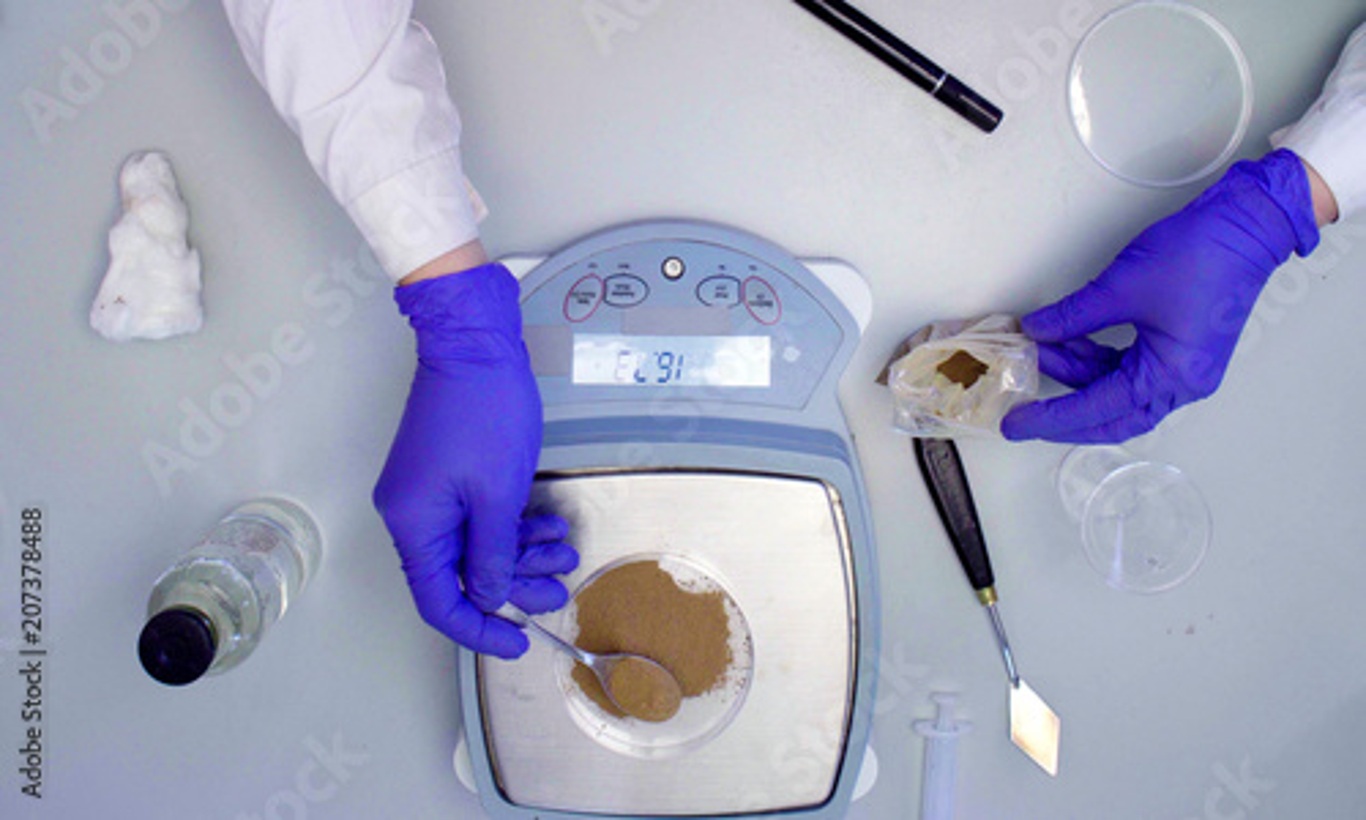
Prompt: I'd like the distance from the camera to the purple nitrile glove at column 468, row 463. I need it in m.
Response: I'd estimate 0.57 meters.

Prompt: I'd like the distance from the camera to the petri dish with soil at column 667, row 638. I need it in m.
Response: I'd estimate 0.59 meters.

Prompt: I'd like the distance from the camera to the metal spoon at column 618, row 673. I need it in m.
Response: I'd estimate 0.58 meters.

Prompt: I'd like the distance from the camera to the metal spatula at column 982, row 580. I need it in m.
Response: I'd estimate 0.63 meters.

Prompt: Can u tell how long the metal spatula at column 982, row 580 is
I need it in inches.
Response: Estimated 7 inches.

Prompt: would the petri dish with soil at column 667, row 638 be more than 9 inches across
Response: No

